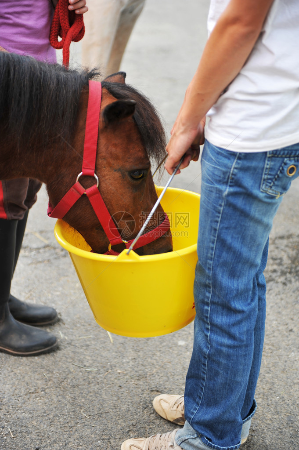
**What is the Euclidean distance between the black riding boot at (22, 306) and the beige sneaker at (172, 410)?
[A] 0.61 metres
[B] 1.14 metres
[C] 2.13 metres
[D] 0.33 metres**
A

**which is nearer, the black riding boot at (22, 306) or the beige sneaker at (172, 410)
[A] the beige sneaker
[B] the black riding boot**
A

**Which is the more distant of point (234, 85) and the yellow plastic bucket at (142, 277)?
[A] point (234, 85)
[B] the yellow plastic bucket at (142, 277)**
B

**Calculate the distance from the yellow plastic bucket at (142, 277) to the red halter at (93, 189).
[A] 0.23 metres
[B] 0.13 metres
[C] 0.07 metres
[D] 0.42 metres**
A

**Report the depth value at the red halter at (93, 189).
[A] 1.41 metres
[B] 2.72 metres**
A

